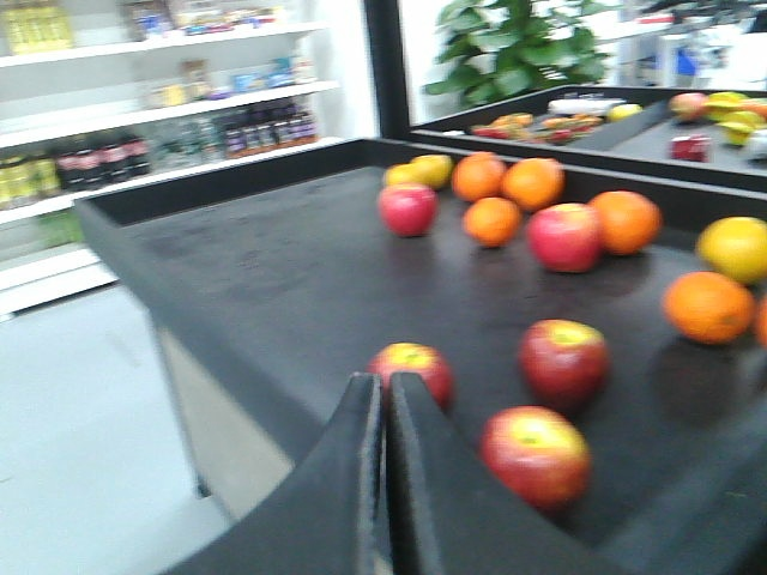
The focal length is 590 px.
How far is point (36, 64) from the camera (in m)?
2.63
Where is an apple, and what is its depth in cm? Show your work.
Pixel: (423, 361)
Edge pixels: (375, 355), (452, 382)
Size in pixels = sqrt((452 - 375)^2 + (382 - 355)^2) = 82 px
Actual size ≈ 7.0 cm
Depth = focal length * actual size / size in pixels = 590 * 7.0 / 82 = 50.4 cm
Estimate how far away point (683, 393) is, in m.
0.54
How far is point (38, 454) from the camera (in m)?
1.64
